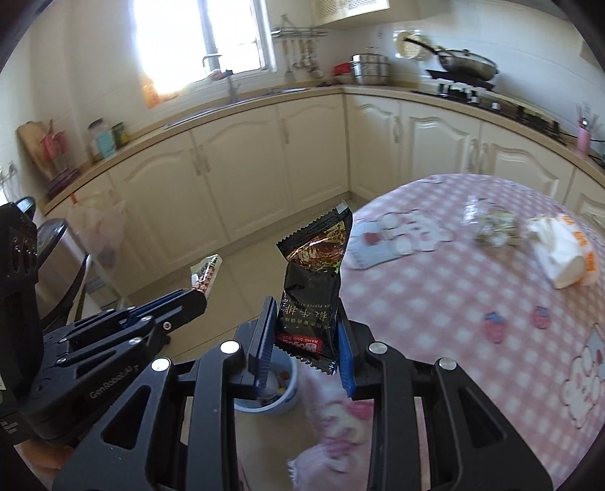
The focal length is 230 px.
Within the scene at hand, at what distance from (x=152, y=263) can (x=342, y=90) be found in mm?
1424

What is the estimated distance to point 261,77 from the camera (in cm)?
133.6

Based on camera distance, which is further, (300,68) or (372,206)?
(300,68)

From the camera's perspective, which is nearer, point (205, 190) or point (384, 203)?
point (384, 203)

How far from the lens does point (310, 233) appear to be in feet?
0.466

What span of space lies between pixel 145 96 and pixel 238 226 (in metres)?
1.091

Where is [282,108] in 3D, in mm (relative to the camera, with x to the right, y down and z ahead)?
(-95, -676, 1011)

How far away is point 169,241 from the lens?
42.38 inches

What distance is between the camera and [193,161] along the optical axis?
0.939 metres

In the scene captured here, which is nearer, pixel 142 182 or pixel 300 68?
pixel 142 182

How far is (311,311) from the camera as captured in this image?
0.114 metres

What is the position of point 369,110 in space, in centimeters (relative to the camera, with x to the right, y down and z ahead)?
(35.6, -70.8, 103.8)

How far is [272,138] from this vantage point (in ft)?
3.531

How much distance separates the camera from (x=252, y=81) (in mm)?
1325

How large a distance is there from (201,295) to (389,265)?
6.43 inches

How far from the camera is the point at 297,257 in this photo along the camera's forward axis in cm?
13.7

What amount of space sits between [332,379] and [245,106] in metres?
1.105

